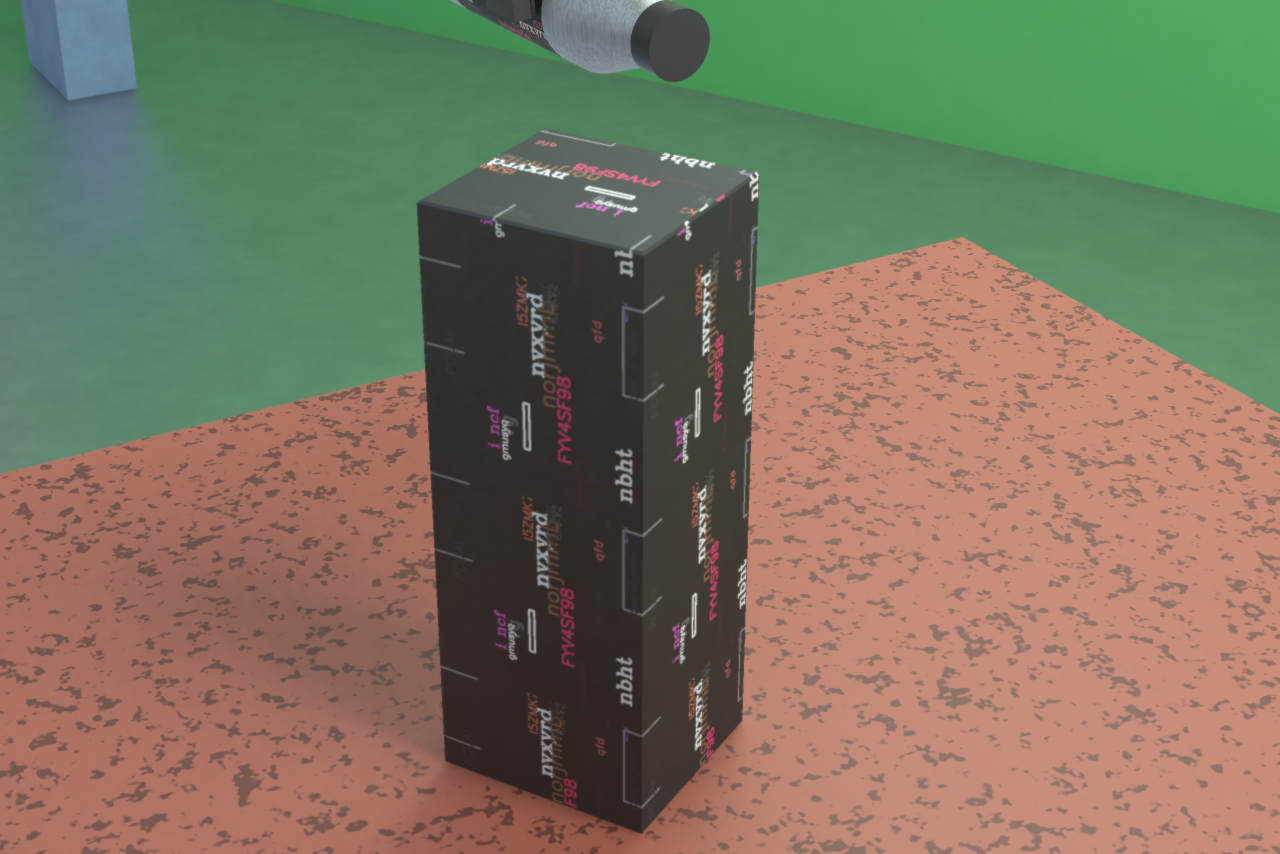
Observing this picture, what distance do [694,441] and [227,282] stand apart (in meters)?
2.29

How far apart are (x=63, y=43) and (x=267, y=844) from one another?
9.701 feet

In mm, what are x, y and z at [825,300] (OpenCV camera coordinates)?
(88, -60, 1006)

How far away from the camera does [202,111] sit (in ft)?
11.18

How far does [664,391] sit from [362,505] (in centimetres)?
26.9

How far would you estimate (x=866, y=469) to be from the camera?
0.86 m

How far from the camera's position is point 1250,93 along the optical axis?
3.00 m

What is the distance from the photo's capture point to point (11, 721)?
0.71 metres

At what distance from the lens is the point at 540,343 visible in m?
0.60

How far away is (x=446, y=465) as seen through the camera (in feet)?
2.08

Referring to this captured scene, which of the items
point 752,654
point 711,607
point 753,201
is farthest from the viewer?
point 752,654

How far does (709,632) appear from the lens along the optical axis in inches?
26.30

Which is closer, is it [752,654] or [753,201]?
[753,201]

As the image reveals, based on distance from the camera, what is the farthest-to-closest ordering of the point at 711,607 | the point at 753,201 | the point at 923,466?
the point at 923,466 > the point at 711,607 > the point at 753,201

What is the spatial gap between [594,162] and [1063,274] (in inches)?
91.02

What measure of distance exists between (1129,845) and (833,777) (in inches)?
3.74

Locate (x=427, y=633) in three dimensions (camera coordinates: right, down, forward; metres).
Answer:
(-0.076, 0.074, 0.758)

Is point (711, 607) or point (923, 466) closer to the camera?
point (711, 607)

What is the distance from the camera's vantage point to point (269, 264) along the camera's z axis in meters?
2.88

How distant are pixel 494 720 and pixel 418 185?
8.260ft

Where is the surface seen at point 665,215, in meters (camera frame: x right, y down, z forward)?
(0.007, -0.059, 0.589)

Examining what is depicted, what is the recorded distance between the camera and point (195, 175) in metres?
3.17

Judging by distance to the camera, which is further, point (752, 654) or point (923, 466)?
point (923, 466)
